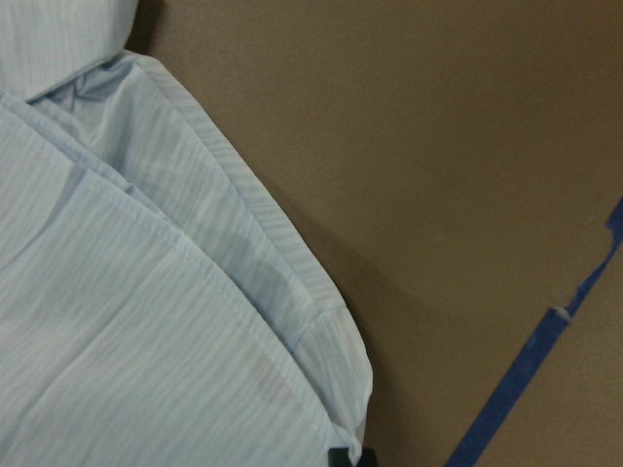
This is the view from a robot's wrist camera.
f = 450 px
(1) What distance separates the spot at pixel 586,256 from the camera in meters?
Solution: 0.192
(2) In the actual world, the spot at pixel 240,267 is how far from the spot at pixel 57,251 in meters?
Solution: 0.087
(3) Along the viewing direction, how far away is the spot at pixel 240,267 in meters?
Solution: 0.203
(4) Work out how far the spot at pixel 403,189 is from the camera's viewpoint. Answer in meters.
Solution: 0.200
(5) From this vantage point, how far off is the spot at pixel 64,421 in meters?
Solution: 0.199
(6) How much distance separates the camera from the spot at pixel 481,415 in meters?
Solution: 0.192
